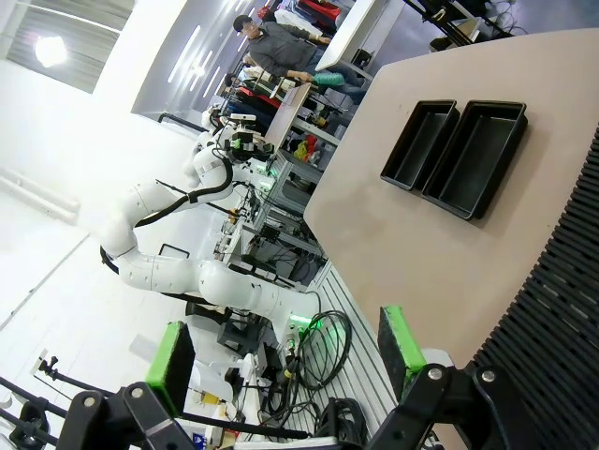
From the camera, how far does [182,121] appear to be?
426.7cm

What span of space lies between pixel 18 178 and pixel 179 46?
2.934m

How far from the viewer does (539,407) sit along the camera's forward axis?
22.3 cm

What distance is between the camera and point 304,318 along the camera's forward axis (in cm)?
103.1

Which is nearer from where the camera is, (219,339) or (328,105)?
(219,339)

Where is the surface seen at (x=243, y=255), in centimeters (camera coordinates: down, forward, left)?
(20.9, 298.1, 50.4)

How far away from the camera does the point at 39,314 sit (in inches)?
97.89

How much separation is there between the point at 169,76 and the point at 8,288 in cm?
361.3

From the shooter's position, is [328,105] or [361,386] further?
[328,105]

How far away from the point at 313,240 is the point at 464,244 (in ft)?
8.923

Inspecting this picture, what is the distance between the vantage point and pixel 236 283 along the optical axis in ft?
3.091

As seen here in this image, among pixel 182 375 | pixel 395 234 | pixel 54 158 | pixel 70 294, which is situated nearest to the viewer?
pixel 182 375

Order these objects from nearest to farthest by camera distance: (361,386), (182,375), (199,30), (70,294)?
(182,375) → (361,386) → (70,294) → (199,30)

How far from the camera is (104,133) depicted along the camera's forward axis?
3683mm

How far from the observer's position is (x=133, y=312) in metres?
3.305

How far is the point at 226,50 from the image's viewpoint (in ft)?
21.683

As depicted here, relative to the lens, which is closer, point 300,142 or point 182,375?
point 182,375

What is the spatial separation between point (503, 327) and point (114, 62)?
180.31 inches

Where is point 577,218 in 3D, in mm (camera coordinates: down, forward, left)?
(-13, 264, -282)

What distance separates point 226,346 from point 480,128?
3.758 meters

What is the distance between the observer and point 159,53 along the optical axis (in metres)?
3.616

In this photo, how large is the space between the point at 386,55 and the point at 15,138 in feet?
16.502

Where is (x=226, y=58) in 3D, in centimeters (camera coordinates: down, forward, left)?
(-389.3, 683.2, 167.7)
